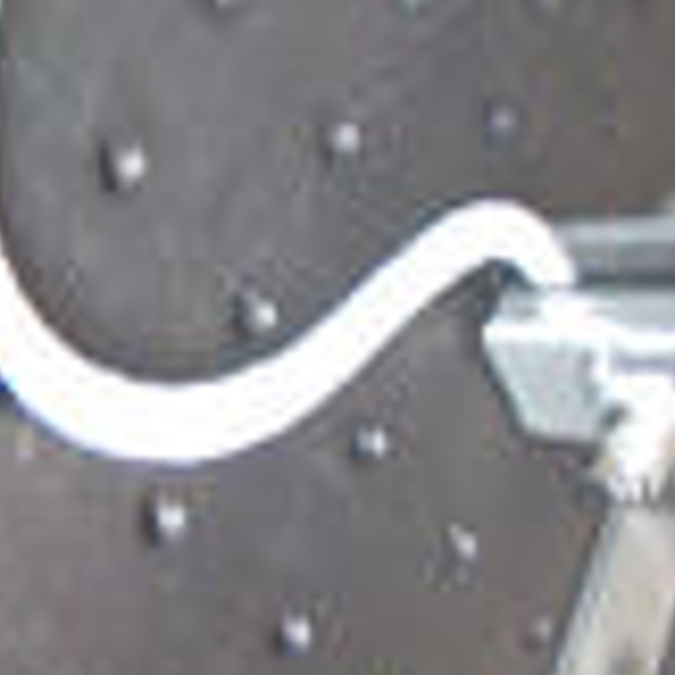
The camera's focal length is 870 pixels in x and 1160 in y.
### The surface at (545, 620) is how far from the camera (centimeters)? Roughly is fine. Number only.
16

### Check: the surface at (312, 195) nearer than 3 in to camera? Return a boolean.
False

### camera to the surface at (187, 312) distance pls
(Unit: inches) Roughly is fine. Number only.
4

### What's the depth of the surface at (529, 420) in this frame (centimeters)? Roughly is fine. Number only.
14

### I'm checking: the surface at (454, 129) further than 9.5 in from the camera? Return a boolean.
False

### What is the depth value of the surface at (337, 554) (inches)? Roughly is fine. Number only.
5

